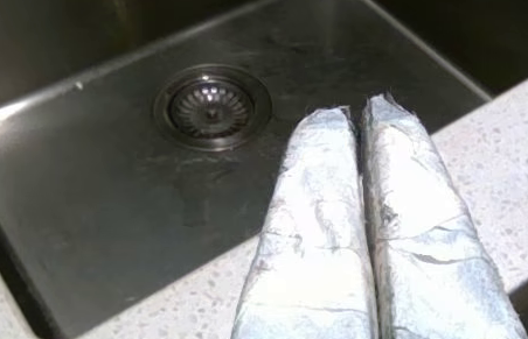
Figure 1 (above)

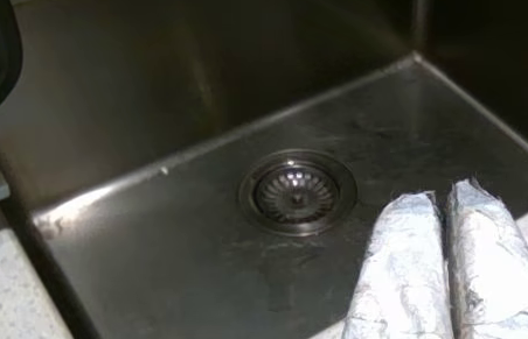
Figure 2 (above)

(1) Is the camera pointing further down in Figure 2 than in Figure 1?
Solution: no
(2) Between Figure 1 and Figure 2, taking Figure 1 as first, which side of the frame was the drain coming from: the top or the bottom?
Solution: the top
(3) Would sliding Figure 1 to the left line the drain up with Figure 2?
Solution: no
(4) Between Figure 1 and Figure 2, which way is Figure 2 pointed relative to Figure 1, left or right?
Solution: left
